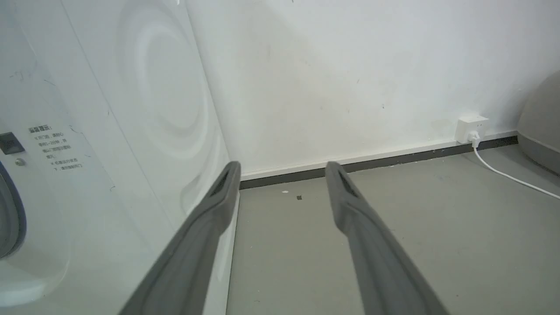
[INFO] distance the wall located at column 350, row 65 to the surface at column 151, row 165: 63cm
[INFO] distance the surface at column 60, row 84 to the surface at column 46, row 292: 34cm
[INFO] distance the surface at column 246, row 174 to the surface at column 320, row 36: 53cm
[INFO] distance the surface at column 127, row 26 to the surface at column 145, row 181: 21cm
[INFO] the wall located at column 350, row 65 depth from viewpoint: 67cm
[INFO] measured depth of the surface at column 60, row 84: 17cm
